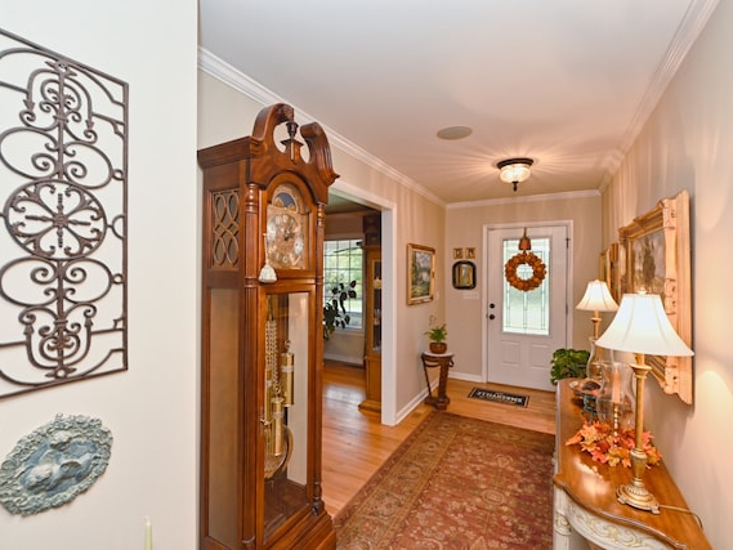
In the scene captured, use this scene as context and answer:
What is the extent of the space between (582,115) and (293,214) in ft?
6.44

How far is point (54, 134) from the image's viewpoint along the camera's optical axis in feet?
2.89

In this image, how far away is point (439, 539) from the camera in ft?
6.81

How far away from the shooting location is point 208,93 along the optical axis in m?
1.75

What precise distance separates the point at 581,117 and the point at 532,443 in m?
2.63

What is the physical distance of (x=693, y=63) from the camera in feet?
4.89

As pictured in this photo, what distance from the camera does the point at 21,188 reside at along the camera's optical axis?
0.83 m

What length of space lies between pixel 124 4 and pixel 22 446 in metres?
1.17

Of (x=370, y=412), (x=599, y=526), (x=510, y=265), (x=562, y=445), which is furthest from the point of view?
(x=510, y=265)

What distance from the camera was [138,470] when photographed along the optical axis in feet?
3.45

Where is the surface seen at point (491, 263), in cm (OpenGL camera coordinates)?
(169, 16, -490)

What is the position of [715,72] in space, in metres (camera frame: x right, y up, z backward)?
(1.24, 0.72, -1.29)

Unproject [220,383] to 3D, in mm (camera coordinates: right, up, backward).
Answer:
(-641, -478, -1607)

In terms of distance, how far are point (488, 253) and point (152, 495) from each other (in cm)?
456

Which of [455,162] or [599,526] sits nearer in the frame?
[599,526]

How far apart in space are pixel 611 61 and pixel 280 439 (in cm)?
241

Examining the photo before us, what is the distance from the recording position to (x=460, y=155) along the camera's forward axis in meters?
3.09

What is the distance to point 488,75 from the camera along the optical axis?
6.11 ft

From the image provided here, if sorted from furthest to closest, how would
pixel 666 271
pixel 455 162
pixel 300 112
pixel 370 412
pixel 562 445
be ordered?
pixel 370 412, pixel 455 162, pixel 300 112, pixel 562 445, pixel 666 271

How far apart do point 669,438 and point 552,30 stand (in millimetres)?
1876

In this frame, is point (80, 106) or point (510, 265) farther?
point (510, 265)

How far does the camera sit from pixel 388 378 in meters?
3.64

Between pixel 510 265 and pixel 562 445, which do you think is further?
pixel 510 265
